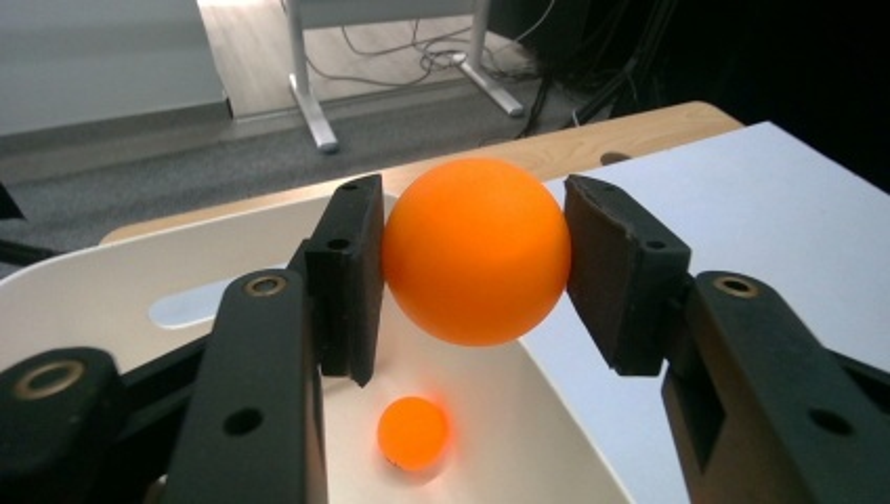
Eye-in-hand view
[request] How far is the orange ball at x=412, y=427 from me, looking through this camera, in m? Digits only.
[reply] 0.270
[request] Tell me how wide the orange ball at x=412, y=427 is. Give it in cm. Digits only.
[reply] 4.0
